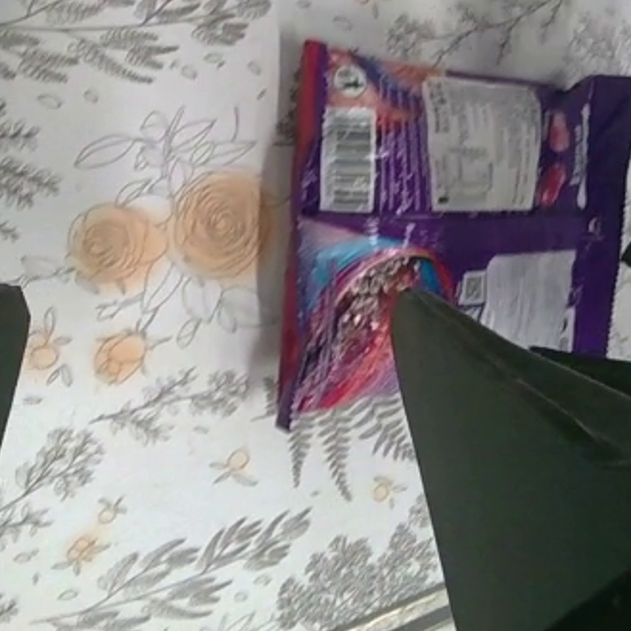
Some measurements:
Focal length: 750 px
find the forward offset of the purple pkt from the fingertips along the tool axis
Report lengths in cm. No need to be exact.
10cm along the approach axis.
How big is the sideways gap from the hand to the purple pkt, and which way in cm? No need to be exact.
Best guess: 9cm to the right.
